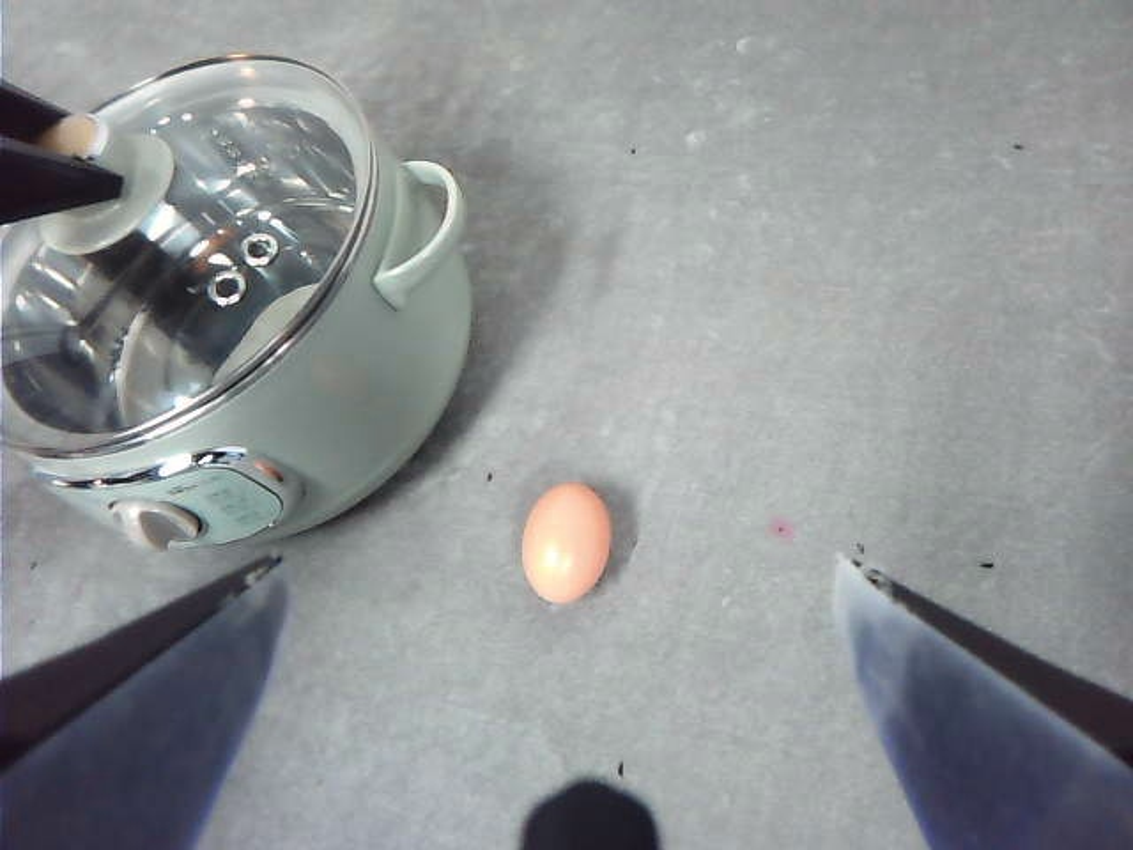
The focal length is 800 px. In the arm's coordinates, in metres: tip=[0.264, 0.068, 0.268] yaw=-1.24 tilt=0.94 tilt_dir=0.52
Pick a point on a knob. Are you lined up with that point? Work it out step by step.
Knob: pixel (151, 523)
Where the gripper would land if lowered vertically: (718, 777)
Error right in the image: about -0.242 m
Error up in the image: about 0.102 m
Image right, in the arm's axes = (cos(yaw), sin(yaw)) = (cos(-1.24), sin(-1.24)) = (0.325, -0.946)
Image up, in the arm's axes = (-sin(yaw), cos(yaw)) = (0.946, 0.325)
Move = error right * image right + error up * image up = -0.242 * (0.325, -0.946) + 0.102 * (0.946, 0.325) = (0.018, 0.262) m
Target = tip + move = (0.264, 0.068) + (0.018, 0.262) = (0.282, 0.330) m
Length of the move = sqrt(0.018^2 + 0.262^2) = 0.263 m
Lined up (within 0.02 m)? 0.263 >= 0.02, so no
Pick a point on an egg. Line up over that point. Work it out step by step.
Egg: pixel (569, 532)
Where the gripper would land if lowered vertically: (718, 777)
Error right in the image: about -0.057 m
Error up in the image: about 0.101 m
Image right, in the arm's axes = (cos(yaw), sin(yaw)) = (cos(-1.24), sin(-1.24)) = (0.325, -0.946)
Image up, in the arm's axes = (-sin(yaw), cos(yaw)) = (0.946, 0.325)
Move = error right * image right + error up * image up = -0.057 * (0.325, -0.946) + 0.101 * (0.946, 0.325) = (0.077, 0.087) m
Target = tip + move = (0.264, 0.068) + (0.077, 0.087) = (0.341, 0.155) m
Length of the move = sqrt(0.077^2 + 0.087^2) = 0.116 m
Lined up before the move (within 0.02 m)? 0.116 >= 0.02, so no
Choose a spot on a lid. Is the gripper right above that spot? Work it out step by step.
Lid: pixel (131, 332)
Where the gripper would land if lowered vertically: (718, 777)
Error right in the image: about -0.310 m
Error up in the image: about 0.234 m
Image right, in the arm's axes = (cos(yaw), sin(yaw)) = (cos(-1.24), sin(-1.24)) = (0.325, -0.946)
Image up, in the arm's axes = (-sin(yaw), cos(yaw)) = (0.946, 0.325)
Move = error right * image right + error up * image up = -0.310 * (0.325, -0.946) + 0.234 * (0.946, 0.325) = (0.121, 0.369) m
Target = tip + move = (0.264, 0.068) + (0.121, 0.369) = (0.385, 0.437) m
Length of the move = sqrt(0.121^2 + 0.369^2) = 0.388 m
Lined up (within 0.02 m)? 0.388 >= 0.02, so no
